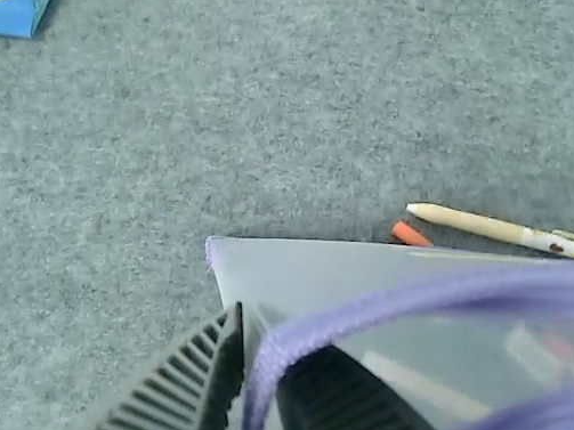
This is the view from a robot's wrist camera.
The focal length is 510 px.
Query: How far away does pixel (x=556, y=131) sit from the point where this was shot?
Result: ~33.8 centimeters
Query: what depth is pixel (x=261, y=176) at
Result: ~33.3 centimeters
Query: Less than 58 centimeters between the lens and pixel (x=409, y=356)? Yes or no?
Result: yes
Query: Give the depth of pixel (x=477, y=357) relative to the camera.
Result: ~25.9 centimeters
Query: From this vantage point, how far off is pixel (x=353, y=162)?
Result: ~33.4 centimeters
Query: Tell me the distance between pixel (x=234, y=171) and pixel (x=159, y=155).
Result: ~5.1 centimeters
